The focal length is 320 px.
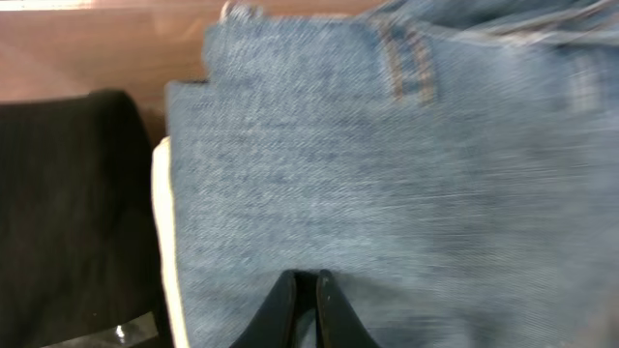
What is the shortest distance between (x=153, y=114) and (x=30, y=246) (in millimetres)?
106

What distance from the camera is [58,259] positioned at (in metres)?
0.139

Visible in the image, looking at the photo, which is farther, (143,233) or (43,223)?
(143,233)

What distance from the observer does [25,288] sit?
0.134m

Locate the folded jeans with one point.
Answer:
(387, 174)

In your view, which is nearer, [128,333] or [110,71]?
[128,333]

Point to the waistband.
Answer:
(406, 58)

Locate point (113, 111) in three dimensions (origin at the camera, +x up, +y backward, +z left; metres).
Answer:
(0.034, -0.165, 0.104)

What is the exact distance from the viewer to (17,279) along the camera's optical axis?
0.436 feet

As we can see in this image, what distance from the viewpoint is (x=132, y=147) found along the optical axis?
0.558 ft

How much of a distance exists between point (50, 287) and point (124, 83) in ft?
0.442

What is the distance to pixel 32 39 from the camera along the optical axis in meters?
0.208

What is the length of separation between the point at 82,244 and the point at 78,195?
0.074ft

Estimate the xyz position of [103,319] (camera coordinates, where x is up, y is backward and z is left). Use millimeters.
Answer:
(-68, -145, 97)

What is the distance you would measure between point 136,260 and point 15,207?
5.4 cm

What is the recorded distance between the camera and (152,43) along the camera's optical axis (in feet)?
0.706

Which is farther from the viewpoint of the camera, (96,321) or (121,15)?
(121,15)

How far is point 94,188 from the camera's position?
0.492 feet

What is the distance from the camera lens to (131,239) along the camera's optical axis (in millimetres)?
158
